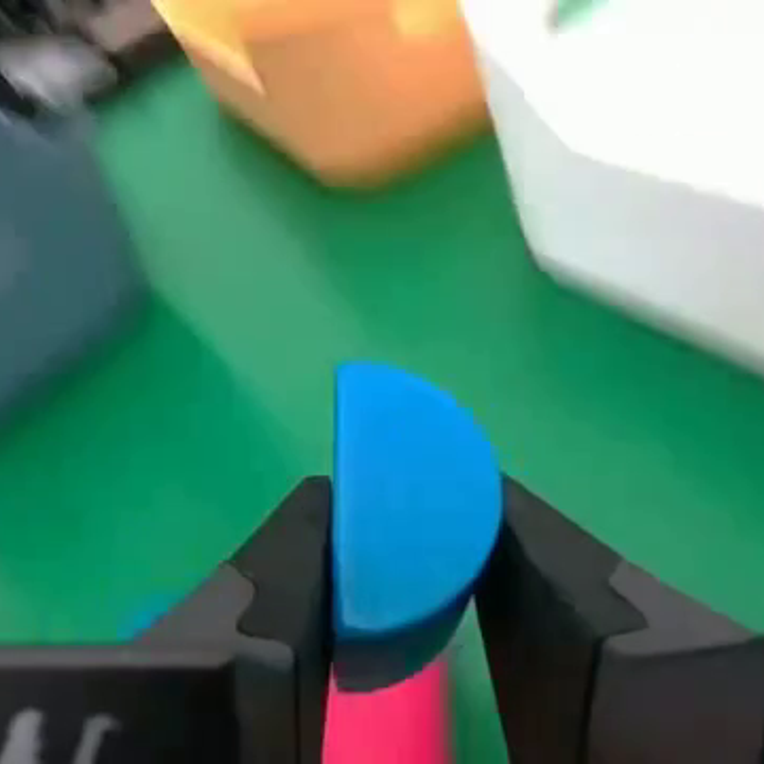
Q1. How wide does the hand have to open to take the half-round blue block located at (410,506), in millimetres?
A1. 20 millimetres.

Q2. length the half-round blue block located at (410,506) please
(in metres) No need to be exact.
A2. 0.04 metres.

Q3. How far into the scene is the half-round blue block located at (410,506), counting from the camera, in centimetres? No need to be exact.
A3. 8 centimetres.

